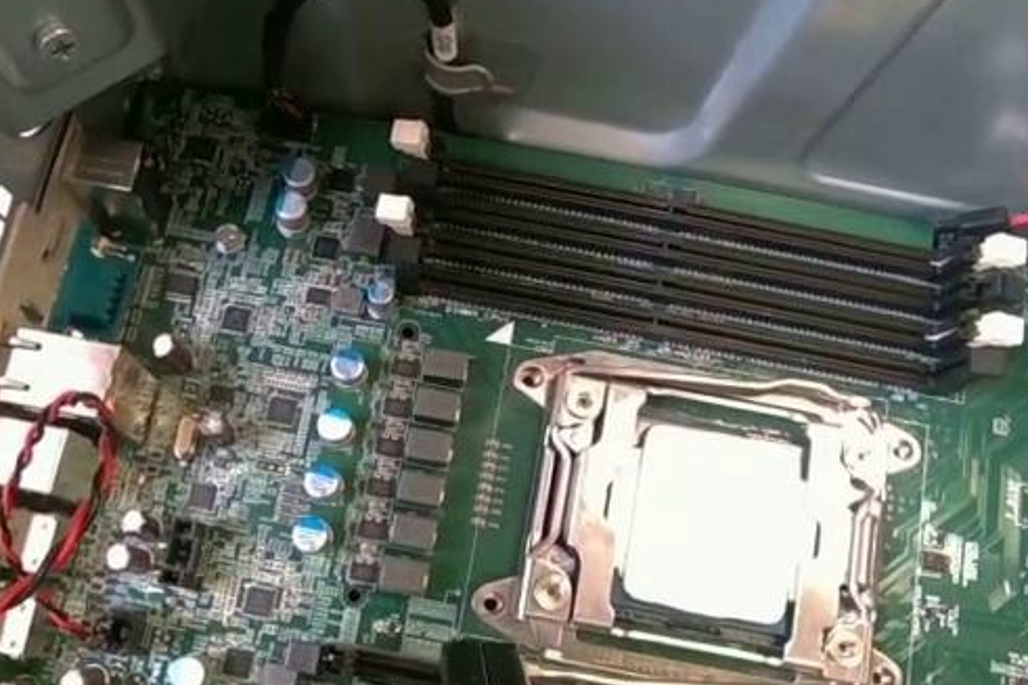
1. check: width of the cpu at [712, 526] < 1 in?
No.
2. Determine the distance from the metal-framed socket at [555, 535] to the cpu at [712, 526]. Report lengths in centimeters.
3.7 cm.
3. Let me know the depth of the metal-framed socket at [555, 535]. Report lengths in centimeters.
19.3 cm.
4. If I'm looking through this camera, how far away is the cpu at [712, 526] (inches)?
7.5 in.
